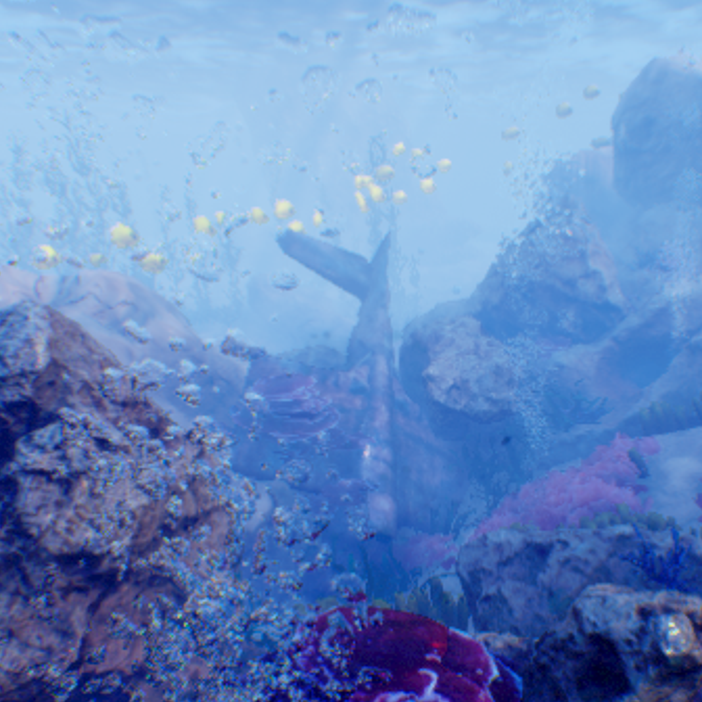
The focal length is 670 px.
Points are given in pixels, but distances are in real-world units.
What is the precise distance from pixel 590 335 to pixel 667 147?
625 cm

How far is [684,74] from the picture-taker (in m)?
17.5

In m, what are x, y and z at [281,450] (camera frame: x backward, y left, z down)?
(-11.91, 1.16, 1.78)

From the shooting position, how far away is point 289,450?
11.9 meters

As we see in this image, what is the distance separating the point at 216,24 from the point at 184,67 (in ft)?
41.0

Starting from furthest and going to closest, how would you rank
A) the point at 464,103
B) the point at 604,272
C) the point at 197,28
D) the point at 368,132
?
the point at 464,103 → the point at 368,132 → the point at 197,28 → the point at 604,272

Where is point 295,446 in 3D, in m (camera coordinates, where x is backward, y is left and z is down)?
(-12.12, 0.92, 1.74)

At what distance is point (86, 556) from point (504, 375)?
9.65m

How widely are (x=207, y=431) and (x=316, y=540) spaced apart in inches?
127

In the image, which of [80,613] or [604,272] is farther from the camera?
[604,272]

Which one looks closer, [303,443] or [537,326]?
[303,443]

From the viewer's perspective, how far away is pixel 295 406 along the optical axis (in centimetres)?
1175

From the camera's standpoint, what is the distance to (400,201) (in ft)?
83.6

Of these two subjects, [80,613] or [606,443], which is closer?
[80,613]

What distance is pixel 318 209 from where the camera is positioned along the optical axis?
162 ft

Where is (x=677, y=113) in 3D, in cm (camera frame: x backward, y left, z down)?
(-1726, -872, -626)

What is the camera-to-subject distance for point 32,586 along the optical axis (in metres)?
4.12

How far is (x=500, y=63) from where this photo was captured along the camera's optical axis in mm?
43740

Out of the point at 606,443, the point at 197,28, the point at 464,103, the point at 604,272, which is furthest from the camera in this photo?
the point at 464,103

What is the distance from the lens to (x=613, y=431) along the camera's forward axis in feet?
41.0

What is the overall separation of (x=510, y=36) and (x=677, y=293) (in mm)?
26484

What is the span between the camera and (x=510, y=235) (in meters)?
73.4

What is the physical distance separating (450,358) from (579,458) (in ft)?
10.3
